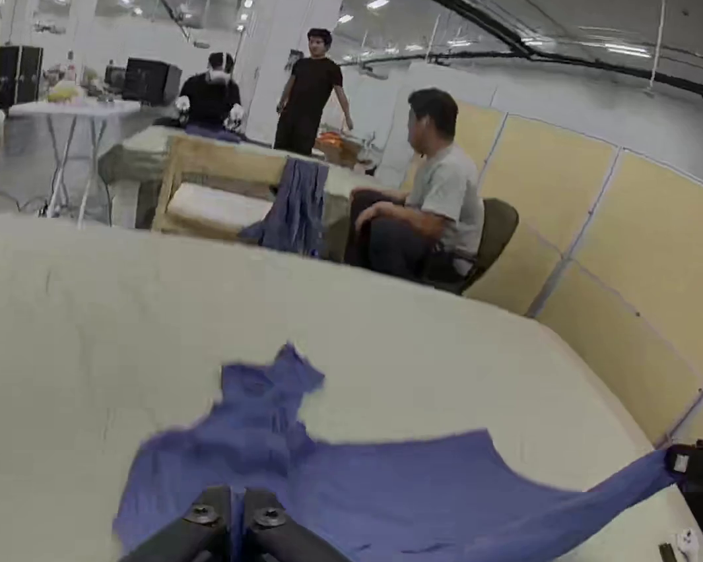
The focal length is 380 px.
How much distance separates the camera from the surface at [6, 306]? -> 1.4 feet
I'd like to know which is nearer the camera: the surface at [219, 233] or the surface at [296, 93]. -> the surface at [219, 233]
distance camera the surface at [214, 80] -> 8.6 feet
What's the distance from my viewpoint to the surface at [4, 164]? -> 7.2 feet
